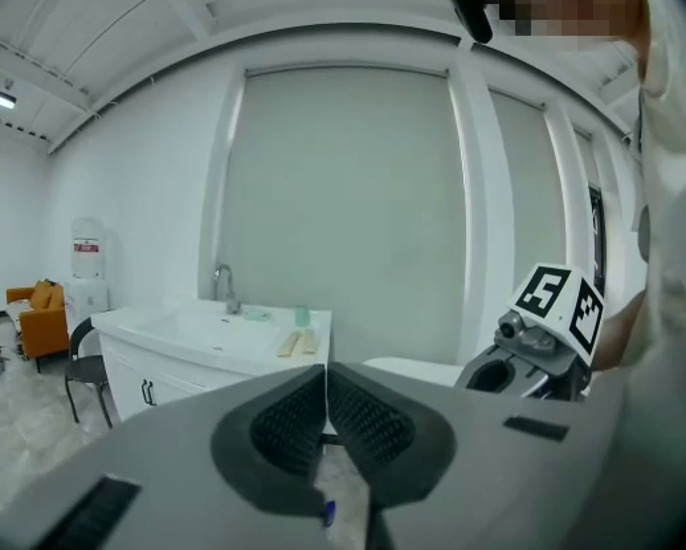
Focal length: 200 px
Is the gap between the camera and the surface at (344, 104) smaller than 3m? (Y/N)
Answer: Y
Please tell me the depth of the surface at (237, 108) as seen from the camera. Reply in plain English.
Answer: Estimated at 1.088m.
Q: distance between the surface at (413, 305) and the surface at (433, 322)? Reply in plain English.
Answer: 0.173m or so.
Tell me the distance from the viewpoint to the surface at (152, 259). Reply in plain English.
Answer: Roughly 0.991m from the viewpoint.
Can you tell how far the surface at (417, 98) is from the camera? Reply in plain English.
Answer: 1.100m from the camera.
Range to the surface at (433, 322)? Reply in plain English.
Answer: The camera is 1.169m from the surface at (433, 322).
What's the z-distance of the surface at (413, 305) from the camera? Reply in plain English.
Answer: It's roughly 1.163m from the lens.
